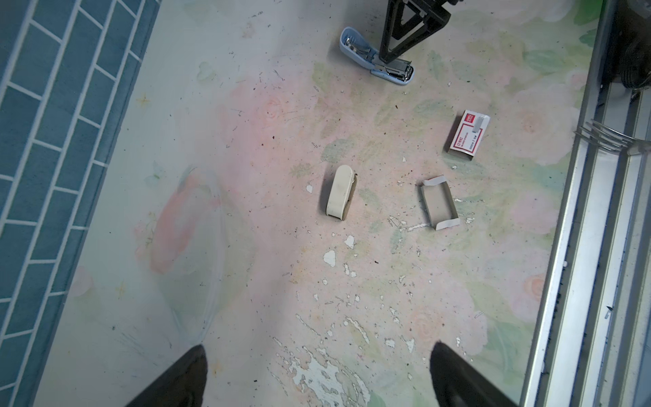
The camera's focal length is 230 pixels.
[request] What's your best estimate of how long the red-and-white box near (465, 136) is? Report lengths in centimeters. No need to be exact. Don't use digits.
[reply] Five centimetres
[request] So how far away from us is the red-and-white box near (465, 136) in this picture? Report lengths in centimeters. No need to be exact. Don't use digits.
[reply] Twenty-nine centimetres
